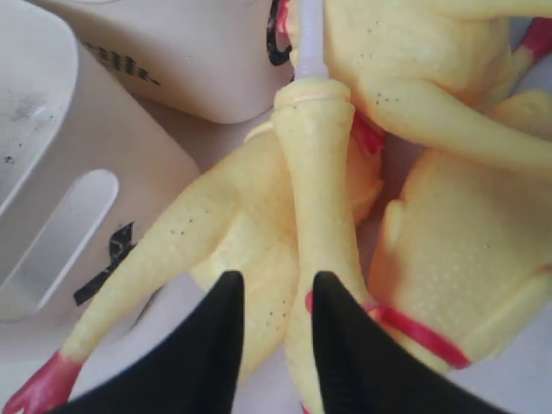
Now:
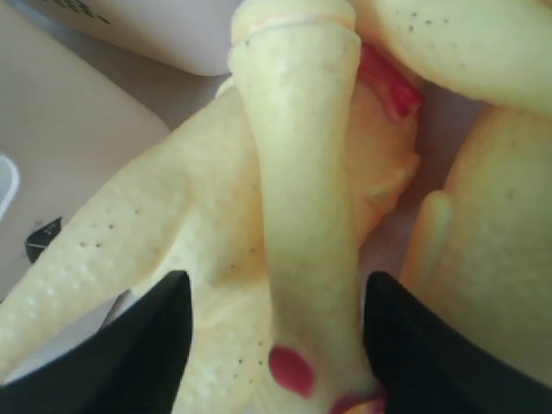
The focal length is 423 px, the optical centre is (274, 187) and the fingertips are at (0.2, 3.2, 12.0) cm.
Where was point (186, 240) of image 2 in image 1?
[236, 231]
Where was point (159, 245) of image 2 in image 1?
[220, 234]
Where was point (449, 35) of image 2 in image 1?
[399, 108]
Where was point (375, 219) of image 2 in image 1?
[356, 222]
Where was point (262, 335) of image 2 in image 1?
[285, 296]
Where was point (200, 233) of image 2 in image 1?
[245, 227]
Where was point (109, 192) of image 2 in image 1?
[186, 199]
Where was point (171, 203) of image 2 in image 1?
[228, 206]
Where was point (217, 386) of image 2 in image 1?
[256, 331]
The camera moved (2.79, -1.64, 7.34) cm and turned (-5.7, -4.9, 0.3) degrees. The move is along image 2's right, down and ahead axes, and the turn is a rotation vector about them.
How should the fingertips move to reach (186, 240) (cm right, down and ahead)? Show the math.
Same point in image 1: (236, 231)
Lens distortion: small
With the camera's turn undone = (236, 231) rotated by (5.7, 4.9, -0.3) degrees = (273, 189)
Parallax in x = 273 - 186 = 87 px
Pixels from centre = 273 - 274 = -1 px
Depth = (focal length · move right - pixels from centre · move ahead) / parallax = (423 · 2.79 - (-1) · 7.34) / 87 = (1180.17 - (-7.34)) / 87 = 1187.51 / 87 = 13.6 cm
Right of the camera = (x - centre x) · depth / focal length = (186 - 274) · 13.6 / 423 = -2.8 cm
Down from the camera = (y - centre y) · depth / focal length = (240 - 187) · 13.6 / 423 = 1.7 cm
Offset = (right, down, depth) - fingertips = (-2.8, 1.7, 13.6) - (0.2, 3.2, 12.0) = (-3.0, -1.5, 1.6) cm
Between the fingers? no
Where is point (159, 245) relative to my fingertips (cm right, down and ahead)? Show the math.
Same point in image 1: (220, 234)
Lens distortion: small
With the camera's turn undone = (220, 234) rotated by (5.7, 4.9, -0.3) degrees = (257, 192)
Parallax in x = 257 - 159 = 98 px
Pixels from centre = 257 - 274 = -17 px
Depth = (focal length · move right - pixels from centre · move ahead) / parallax = (423 · 2.79 - (-17) · 7.34) / 98 = (1180.17 - (-124.78)) / 98 = 1304.95 / 98 = 13.3 cm
Right of the camera = (x - centre x) · depth / focal length = (159 - 274) · 13.3 / 423 = -3.6 cm
Down from the camera = (y - centre y) · depth / focal length = (245 - 187) · 13.3 / 423 = 1.8 cm
Offset = (right, down, depth) - fingertips = (-3.6, 1.8, 13.3) - (0.2, 3.2, 12.0) = (-3.8, -1.4, 1.3) cm
Between the fingers? no
